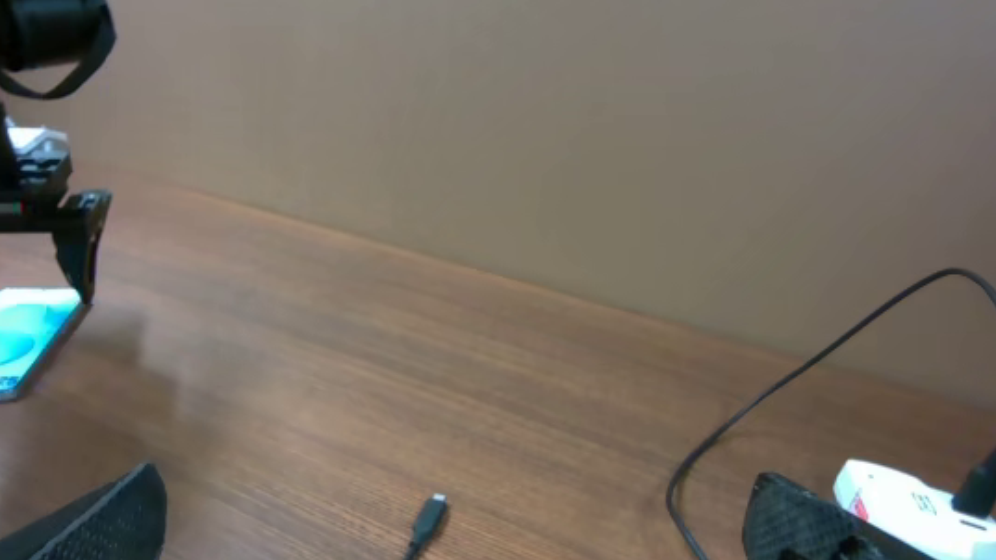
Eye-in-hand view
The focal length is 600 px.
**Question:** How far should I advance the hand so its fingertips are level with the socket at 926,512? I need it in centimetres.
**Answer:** Roughly 15.9cm.

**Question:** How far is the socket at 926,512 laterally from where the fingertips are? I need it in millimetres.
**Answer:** Right 241mm.

